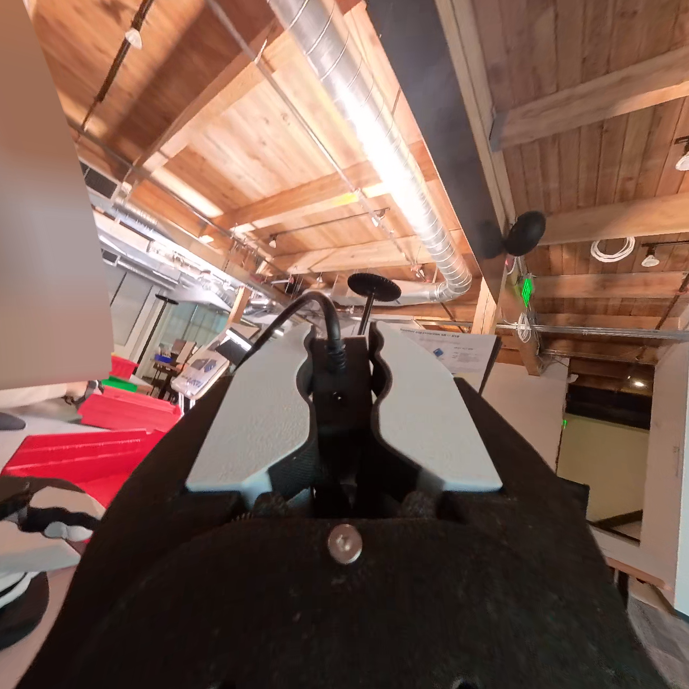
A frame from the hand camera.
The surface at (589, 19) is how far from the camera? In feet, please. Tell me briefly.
The camera is 5.3 ft from the surface at (589, 19).

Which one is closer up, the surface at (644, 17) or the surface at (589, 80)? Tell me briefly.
Going with the surface at (644, 17).

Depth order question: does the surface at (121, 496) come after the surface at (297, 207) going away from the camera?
No.

